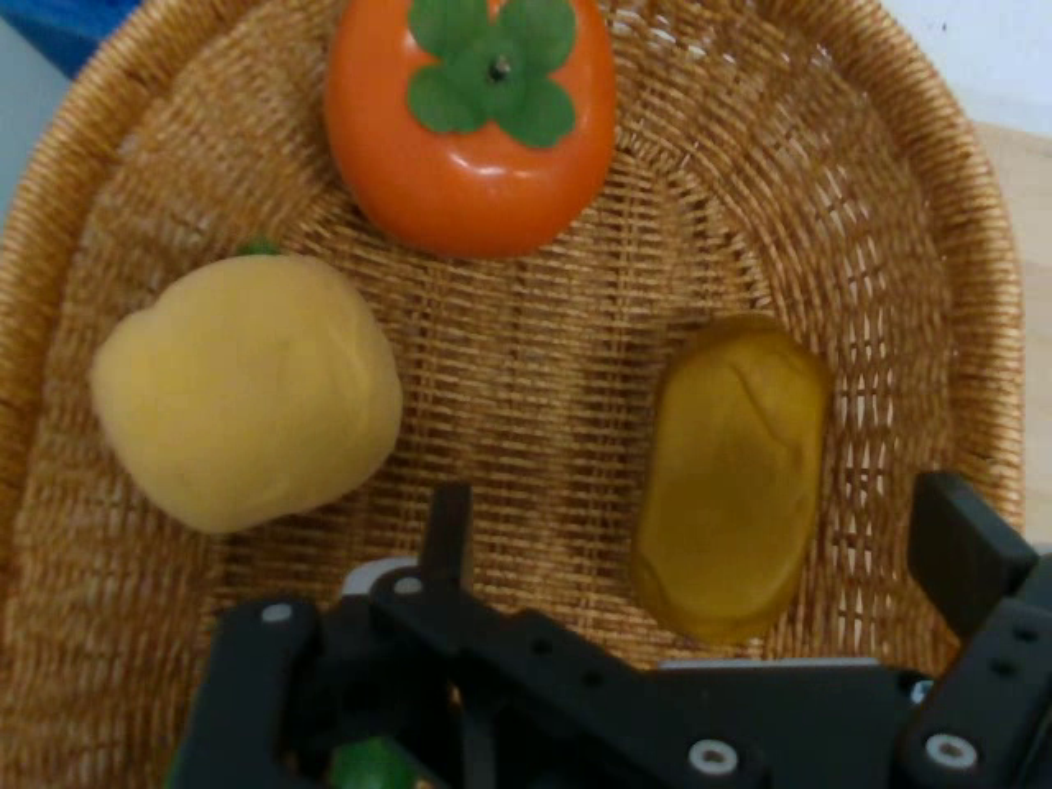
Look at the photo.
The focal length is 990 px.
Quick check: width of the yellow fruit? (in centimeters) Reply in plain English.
I'd put it at 7.6 cm.

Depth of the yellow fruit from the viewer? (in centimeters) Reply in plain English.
25.1 cm, roughly.

